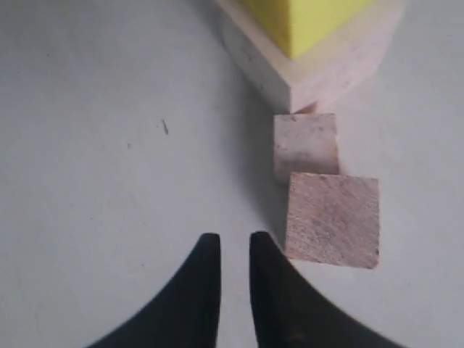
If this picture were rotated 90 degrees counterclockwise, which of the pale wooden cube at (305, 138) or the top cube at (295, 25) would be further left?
The top cube
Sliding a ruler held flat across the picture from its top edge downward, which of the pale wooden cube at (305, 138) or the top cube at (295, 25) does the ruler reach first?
The top cube
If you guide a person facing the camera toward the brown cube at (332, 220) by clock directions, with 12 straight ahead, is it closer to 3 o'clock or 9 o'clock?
9 o'clock
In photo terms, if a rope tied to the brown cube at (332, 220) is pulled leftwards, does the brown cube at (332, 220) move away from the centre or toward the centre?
Toward the centre
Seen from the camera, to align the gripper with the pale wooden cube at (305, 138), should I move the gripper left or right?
Right
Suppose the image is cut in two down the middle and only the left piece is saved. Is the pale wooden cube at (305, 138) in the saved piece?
No
